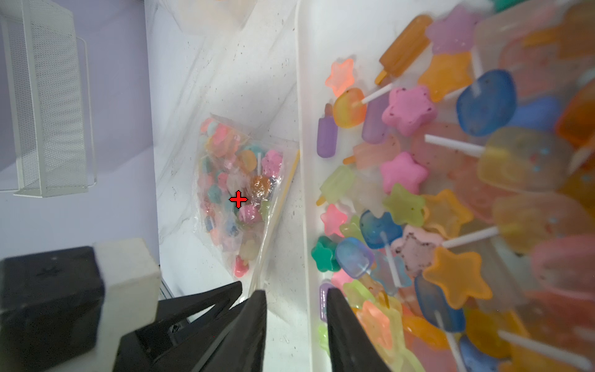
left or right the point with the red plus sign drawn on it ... left
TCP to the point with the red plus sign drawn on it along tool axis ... 13.2cm
